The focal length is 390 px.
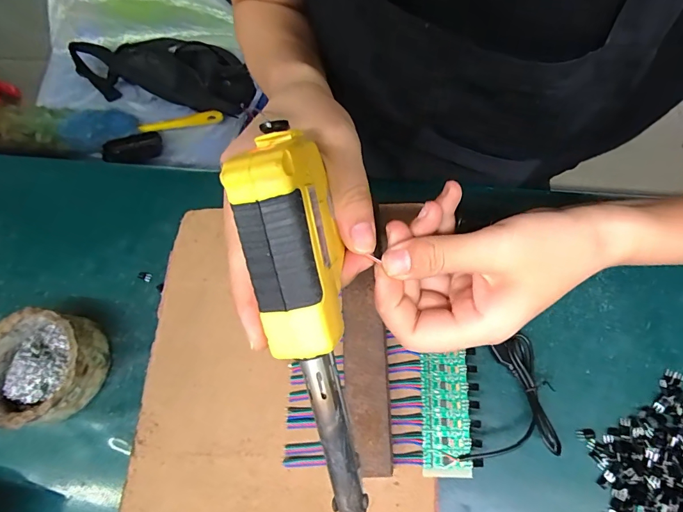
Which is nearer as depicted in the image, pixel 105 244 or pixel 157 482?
pixel 157 482

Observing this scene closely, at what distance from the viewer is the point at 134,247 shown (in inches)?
14.74

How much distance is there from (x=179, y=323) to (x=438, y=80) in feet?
0.857

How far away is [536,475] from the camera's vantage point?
260 millimetres

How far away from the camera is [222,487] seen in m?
0.280

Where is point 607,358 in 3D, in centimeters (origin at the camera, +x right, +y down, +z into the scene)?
(20.1, 7.7, 27.3)

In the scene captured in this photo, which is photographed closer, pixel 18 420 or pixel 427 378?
pixel 427 378

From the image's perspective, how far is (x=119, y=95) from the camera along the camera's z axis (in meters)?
0.934

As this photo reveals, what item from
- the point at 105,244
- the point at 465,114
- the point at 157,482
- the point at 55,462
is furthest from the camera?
the point at 105,244

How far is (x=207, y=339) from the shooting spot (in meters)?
0.314

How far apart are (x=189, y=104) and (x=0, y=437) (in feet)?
2.211

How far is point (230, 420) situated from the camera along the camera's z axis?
291 mm

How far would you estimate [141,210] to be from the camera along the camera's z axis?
39.3 cm

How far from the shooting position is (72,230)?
415 millimetres

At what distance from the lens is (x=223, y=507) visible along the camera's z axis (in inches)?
10.86

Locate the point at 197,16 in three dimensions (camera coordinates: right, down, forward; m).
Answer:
(-0.325, -0.551, 0.936)

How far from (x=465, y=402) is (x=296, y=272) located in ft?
0.601

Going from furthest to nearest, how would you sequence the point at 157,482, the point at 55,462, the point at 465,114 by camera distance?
the point at 55,462 → the point at 157,482 → the point at 465,114

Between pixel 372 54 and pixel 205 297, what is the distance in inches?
8.73

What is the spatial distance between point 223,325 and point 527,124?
0.873 feet

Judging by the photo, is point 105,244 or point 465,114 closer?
point 465,114

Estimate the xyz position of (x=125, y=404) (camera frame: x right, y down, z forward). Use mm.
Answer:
(-169, 118, 330)

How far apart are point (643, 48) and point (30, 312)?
44.9 centimetres
